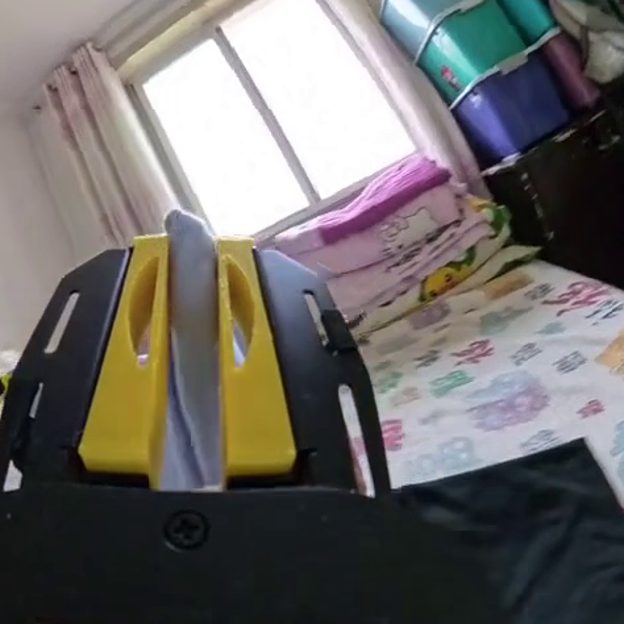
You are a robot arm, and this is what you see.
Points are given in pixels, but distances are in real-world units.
Tell me the distance between the spot at x=91, y=198 and the spot at x=225, y=574.
Answer: 2.77 meters.
Say whether the spot at x=21, y=275 is located less than 1 meter from the camera that shot this.
Answer: No.
How far from the camera would you say the spot at x=59, y=194 is?
Answer: 2.29 meters.
which one is more distant the spot at x=225, y=574 or the spot at x=184, y=104
Answer: The spot at x=184, y=104.
Estimate the distance between the camera and the spot at x=91, y=198.
Answer: 2.21 meters.
What's the depth to the spot at x=163, y=90?
Answer: 2.32 meters.
How far away from the viewer does the spot at x=49, y=285 sit?
Answer: 2.09 meters.
